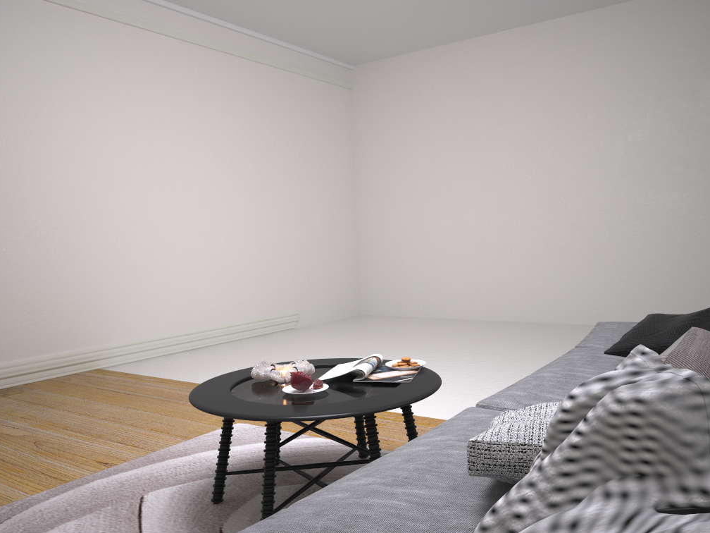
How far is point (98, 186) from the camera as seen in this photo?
5255mm

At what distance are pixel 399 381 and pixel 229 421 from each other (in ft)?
2.13

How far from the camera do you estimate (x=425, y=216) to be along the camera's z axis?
296 inches

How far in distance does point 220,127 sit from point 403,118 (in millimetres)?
2386

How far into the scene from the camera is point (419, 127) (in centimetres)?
751

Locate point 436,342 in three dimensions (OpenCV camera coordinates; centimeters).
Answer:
(76, 71, 581)

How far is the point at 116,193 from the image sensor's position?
538 centimetres

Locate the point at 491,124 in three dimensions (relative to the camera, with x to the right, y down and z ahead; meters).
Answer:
(1.53, -1.59, 6.95)

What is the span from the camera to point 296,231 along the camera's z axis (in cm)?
719

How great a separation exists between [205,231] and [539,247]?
351 cm

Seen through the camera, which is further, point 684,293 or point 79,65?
point 684,293

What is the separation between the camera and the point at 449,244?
7355 mm

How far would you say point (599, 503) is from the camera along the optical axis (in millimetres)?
542

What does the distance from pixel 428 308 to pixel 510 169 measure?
1928 mm

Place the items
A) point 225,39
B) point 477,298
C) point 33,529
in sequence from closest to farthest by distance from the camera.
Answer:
point 33,529 → point 225,39 → point 477,298

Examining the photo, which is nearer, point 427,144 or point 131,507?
point 131,507

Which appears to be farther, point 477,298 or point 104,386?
point 477,298

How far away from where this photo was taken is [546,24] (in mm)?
6515

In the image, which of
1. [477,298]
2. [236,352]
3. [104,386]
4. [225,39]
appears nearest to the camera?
[104,386]

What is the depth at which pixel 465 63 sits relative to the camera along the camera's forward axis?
7.10 meters

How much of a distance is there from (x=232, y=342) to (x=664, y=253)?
14.3 ft

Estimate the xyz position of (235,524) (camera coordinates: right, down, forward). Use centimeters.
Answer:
(-41, 89, 218)

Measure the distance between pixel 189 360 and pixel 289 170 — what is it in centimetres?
260
